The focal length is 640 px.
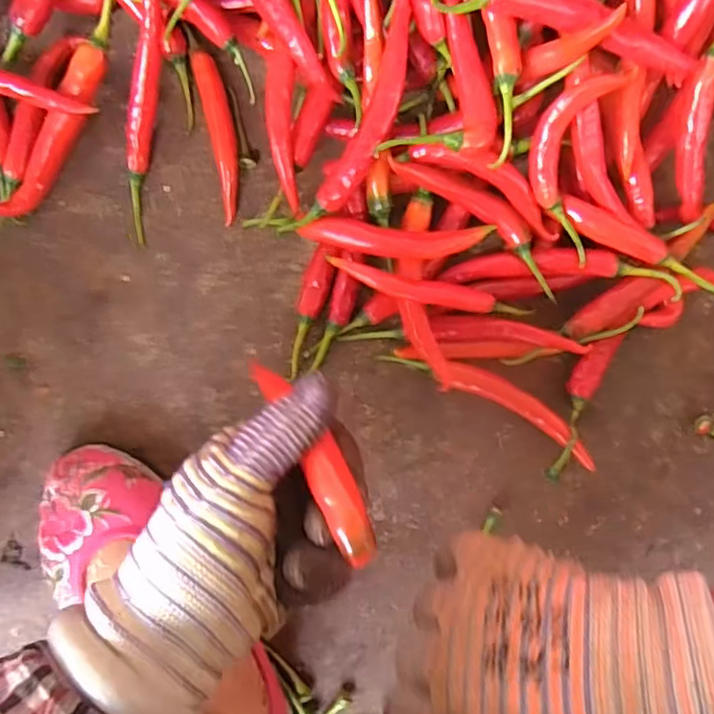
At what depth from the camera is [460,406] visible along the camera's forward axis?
42.6 cm

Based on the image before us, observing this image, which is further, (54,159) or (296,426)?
(54,159)

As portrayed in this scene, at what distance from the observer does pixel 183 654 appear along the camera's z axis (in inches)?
9.40

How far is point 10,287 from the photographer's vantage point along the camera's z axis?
410mm

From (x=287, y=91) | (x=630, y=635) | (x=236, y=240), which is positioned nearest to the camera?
(x=630, y=635)

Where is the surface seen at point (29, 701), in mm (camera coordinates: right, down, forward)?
(-110, 115, 213)

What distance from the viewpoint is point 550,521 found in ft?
1.408

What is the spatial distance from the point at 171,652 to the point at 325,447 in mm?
96

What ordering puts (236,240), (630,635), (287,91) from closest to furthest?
(630,635), (287,91), (236,240)

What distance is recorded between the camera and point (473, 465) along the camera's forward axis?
0.429 m

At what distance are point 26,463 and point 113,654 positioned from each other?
9.26 inches

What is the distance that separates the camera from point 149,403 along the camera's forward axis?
416 mm

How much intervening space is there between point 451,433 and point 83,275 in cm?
26.3

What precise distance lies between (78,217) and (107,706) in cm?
30.3

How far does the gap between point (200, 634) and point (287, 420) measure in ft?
0.286

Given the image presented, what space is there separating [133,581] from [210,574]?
2.9 centimetres

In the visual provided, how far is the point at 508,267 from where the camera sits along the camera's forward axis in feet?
1.313

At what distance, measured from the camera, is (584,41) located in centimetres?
32.9

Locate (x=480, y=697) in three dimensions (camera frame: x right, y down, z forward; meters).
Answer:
(0.043, 0.120, 0.224)

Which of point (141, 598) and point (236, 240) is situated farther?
point (236, 240)

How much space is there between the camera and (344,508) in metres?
0.254

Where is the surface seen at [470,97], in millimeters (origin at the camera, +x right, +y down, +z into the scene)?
(64, -146, 358)

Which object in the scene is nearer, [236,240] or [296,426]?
[296,426]
